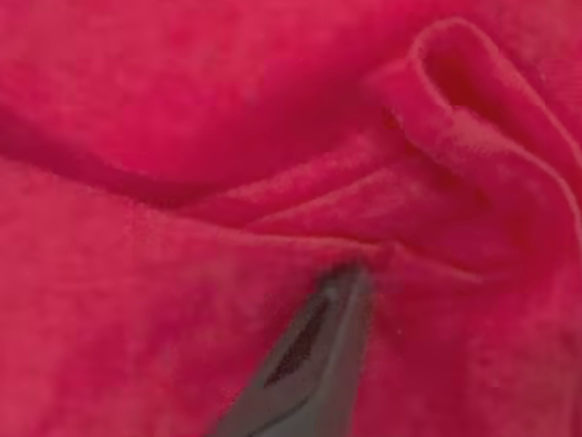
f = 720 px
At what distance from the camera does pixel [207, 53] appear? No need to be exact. 11 centimetres from the camera.
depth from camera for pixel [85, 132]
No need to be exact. Around 12 centimetres.
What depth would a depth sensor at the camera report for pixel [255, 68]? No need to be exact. Estimated at 11 centimetres.
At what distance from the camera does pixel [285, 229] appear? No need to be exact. I'd estimate 11 centimetres.
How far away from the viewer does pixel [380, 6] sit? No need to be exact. About 11 centimetres.
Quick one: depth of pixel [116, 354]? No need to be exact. 12 centimetres or so.
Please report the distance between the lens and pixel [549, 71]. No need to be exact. 10 centimetres.
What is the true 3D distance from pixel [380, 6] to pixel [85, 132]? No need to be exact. Best guess: 5 centimetres.
